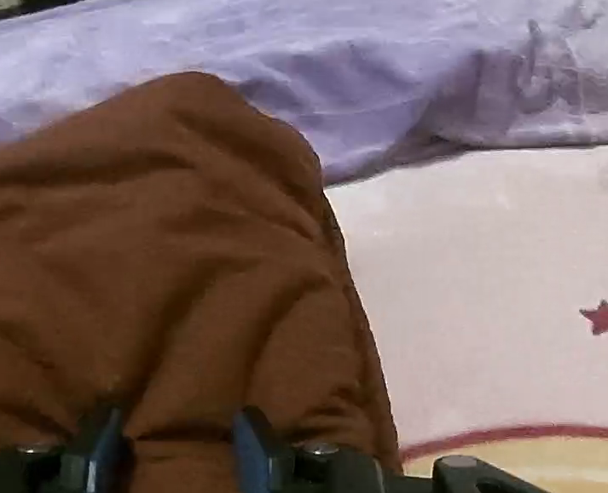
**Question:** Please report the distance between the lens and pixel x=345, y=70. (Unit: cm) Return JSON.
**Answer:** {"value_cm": 47.9}

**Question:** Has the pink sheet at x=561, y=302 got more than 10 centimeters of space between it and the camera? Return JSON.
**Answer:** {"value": true}

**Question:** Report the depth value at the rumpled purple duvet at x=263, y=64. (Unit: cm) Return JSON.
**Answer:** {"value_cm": 49.0}

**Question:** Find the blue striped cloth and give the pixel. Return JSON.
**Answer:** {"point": null}

